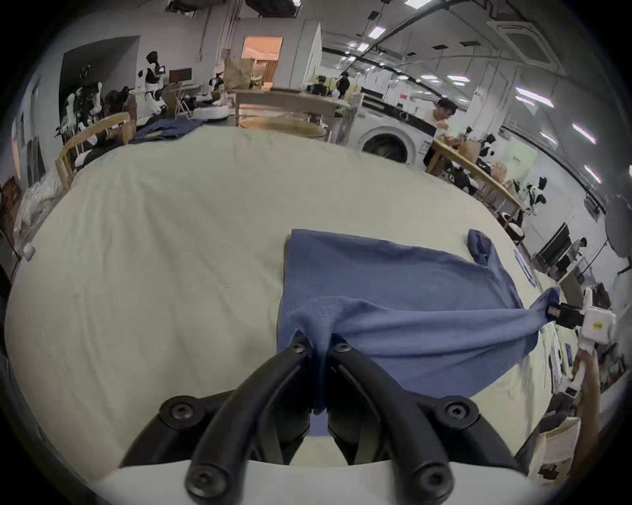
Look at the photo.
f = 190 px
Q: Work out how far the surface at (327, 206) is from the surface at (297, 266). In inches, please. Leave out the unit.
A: 6.6
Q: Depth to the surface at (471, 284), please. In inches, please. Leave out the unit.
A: 11.8
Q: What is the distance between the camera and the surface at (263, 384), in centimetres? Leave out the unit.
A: 6.5
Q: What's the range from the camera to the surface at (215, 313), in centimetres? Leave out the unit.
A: 17.8
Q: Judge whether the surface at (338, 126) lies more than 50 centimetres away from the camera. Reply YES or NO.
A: YES
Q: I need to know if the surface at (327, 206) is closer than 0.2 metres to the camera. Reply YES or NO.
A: NO
